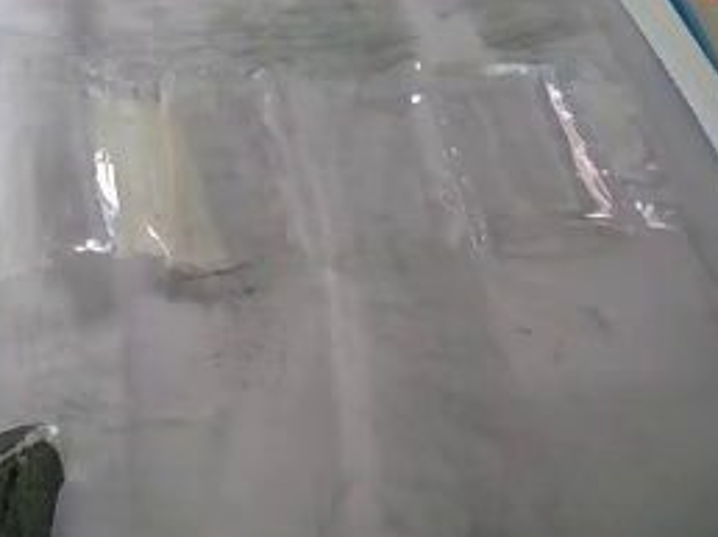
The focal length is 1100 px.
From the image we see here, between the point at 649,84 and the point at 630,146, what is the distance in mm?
12

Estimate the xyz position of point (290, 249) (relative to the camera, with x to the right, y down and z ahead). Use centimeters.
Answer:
(-0.7, -0.2, 11.8)

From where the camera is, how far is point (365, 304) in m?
0.113

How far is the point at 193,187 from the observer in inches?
4.81

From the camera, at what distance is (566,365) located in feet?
0.359

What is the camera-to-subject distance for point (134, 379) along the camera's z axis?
107mm

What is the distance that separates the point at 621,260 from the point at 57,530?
0.212 ft

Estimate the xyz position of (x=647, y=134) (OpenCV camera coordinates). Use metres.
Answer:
(0.034, -0.016, 0.132)

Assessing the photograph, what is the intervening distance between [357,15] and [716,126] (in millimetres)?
47

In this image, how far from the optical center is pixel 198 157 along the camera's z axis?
0.410ft

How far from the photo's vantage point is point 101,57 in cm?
13.5

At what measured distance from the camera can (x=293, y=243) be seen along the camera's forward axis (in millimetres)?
118

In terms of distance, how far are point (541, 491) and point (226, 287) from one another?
0.038m

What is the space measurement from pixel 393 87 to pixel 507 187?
2.1cm

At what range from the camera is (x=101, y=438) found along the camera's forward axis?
0.102 metres

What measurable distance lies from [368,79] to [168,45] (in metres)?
0.025

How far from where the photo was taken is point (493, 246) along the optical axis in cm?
11.9

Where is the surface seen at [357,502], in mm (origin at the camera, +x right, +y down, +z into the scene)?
(0, 21, 99)
